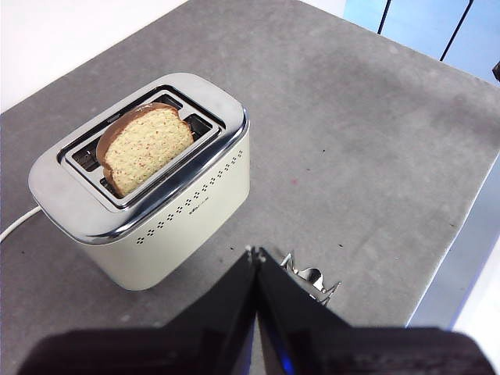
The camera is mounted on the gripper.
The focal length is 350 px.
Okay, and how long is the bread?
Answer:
101 millimeters
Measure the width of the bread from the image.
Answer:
68 millimeters
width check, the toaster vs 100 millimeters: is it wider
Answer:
yes
